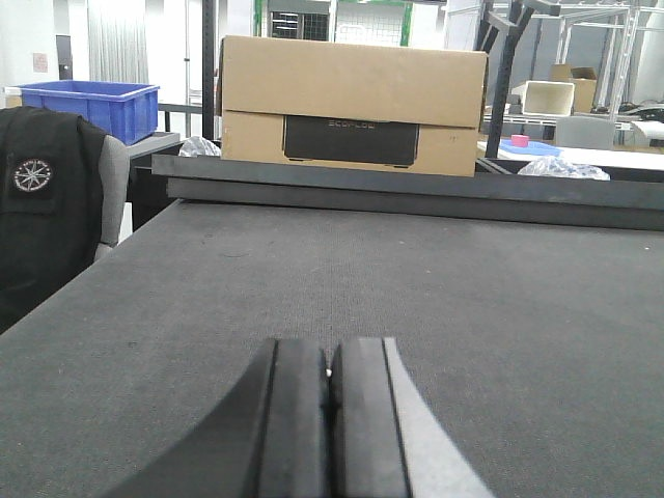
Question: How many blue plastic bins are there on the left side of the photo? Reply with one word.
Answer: One

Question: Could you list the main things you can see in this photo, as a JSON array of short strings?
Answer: ["cardboard box", "blue plastic bin", "black fabric item with a round white emblem", "dark grey flat surface", "gripper fingers", "clear crumpled plastic", "small pink object"]

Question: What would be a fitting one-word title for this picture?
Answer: Workshop

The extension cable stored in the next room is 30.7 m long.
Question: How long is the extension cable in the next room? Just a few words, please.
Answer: 30.7 m long

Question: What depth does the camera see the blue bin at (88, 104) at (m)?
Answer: 1.643

